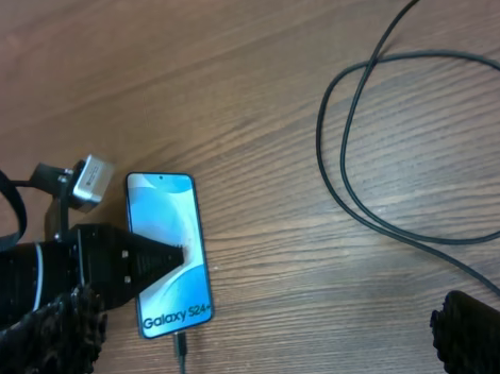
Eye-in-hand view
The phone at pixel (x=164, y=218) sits 11.9 in from the gripper's fingertips.
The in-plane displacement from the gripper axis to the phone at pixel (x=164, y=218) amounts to 4.8 in to the left and 4.7 in down.
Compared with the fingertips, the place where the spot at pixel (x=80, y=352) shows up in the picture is lower.
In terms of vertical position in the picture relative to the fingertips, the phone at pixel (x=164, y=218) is further up.
